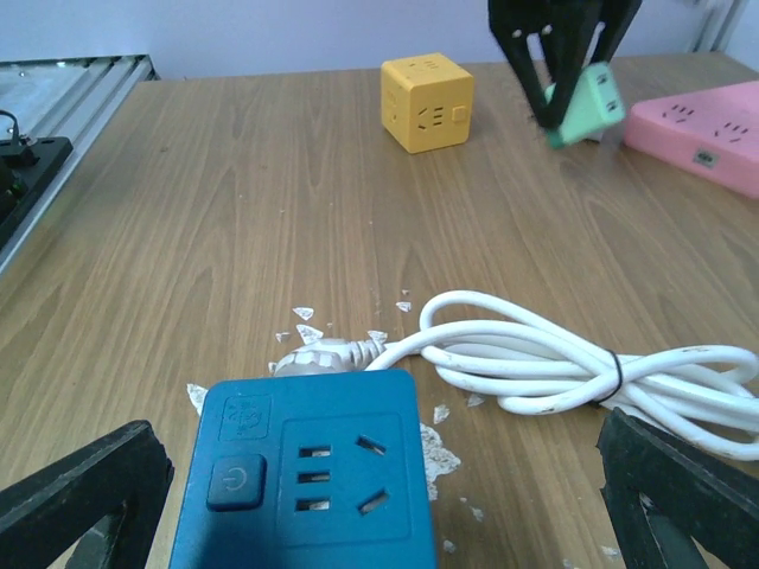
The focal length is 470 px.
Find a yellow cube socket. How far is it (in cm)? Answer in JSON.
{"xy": [427, 104], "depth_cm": 37.2}
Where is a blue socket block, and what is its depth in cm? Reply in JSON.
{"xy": [303, 474], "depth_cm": 11.4}
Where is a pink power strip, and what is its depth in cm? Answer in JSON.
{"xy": [706, 130], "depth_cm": 35.7}
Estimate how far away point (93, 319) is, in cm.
27.0
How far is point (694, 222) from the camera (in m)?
0.328
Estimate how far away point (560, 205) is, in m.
0.343
